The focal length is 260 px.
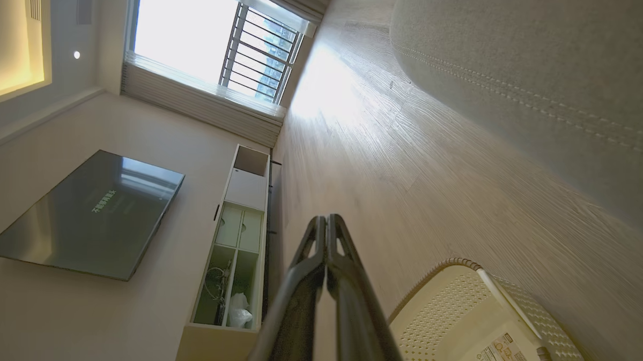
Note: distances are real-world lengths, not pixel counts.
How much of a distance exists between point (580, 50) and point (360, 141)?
1.069 meters

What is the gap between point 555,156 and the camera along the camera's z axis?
199 millimetres

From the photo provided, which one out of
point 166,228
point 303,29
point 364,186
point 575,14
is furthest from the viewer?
point 303,29

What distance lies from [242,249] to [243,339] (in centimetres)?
51.4

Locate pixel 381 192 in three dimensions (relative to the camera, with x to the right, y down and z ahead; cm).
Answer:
(20.9, 4.3, 92.8)

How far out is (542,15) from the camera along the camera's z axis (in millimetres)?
157

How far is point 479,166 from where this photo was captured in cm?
58.7

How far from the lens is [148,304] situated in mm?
1522

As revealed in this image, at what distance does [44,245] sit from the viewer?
1.488 metres

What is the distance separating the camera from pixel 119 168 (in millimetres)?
2191

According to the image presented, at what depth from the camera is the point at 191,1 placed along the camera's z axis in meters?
2.989

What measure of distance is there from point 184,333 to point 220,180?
1680 millimetres

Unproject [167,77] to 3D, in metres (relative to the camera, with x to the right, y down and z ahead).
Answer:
(-1.840, -1.230, 3.137)

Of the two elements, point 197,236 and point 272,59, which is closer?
point 197,236

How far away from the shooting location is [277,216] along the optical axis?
2319mm

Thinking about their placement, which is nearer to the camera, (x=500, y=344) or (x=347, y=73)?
(x=500, y=344)

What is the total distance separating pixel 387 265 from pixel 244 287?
3.883 feet

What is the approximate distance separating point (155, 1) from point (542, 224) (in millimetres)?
4010

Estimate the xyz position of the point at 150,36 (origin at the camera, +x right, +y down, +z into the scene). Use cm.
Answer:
(-205.2, -174.0, 313.8)

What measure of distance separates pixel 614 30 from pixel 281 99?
3.645 meters

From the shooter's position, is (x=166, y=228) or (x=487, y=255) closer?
(x=487, y=255)

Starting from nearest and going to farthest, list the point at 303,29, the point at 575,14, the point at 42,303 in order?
the point at 575,14, the point at 42,303, the point at 303,29

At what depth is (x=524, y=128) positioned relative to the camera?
212 millimetres
